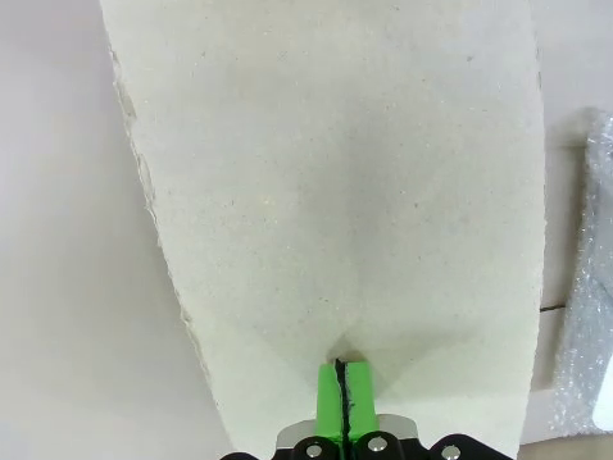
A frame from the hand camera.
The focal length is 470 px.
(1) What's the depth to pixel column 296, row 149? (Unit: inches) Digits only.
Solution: 4.9
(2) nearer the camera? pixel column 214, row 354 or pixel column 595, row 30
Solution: pixel column 214, row 354
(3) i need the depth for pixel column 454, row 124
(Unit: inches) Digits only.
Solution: 4.7
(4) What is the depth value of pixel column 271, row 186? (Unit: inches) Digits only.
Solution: 5.1
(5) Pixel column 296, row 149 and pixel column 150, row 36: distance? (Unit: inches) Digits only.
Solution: 2.0
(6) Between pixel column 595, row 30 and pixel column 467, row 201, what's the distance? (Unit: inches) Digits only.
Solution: 6.0
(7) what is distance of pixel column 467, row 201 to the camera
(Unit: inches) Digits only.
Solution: 5.0
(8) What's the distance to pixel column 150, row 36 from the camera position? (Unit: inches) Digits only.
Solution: 4.5
